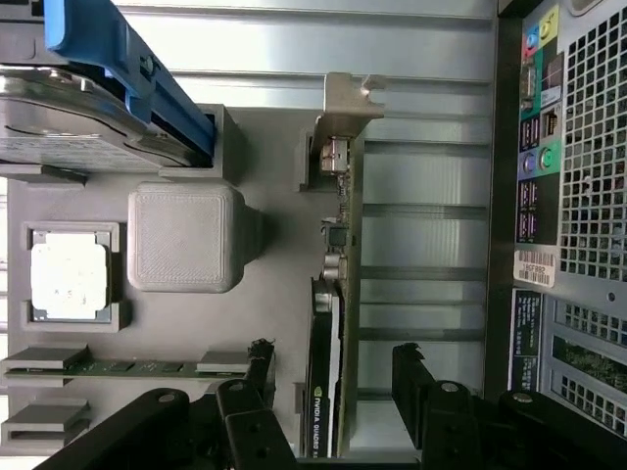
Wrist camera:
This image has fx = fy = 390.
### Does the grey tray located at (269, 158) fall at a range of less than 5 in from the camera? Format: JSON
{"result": false}

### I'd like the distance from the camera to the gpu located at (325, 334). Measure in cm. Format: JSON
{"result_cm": 16.5}

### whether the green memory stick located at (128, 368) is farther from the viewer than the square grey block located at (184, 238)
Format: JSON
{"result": true}

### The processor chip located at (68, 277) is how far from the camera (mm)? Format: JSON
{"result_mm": 222}

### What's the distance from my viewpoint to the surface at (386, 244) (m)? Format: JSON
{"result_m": 0.247}

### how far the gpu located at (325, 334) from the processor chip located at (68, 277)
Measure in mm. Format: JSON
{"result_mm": 159}

